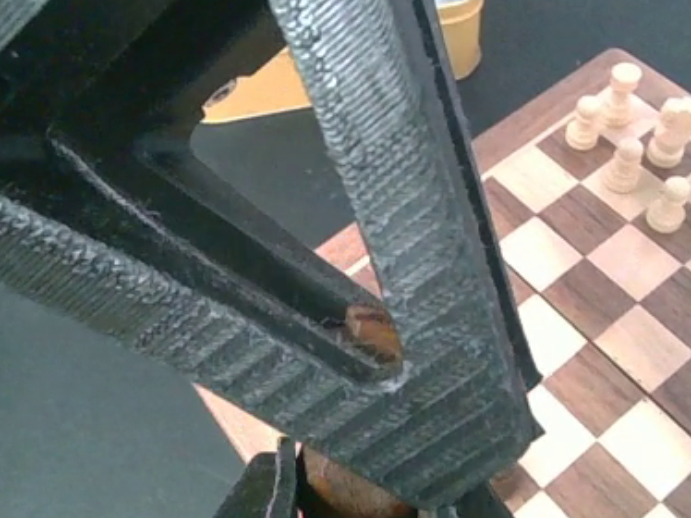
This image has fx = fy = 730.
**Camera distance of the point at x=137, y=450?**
12.9 inches.

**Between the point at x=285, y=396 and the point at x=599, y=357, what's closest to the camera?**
The point at x=285, y=396.

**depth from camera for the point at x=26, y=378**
13.9 inches.

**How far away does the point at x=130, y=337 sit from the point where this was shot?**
2.8 inches.

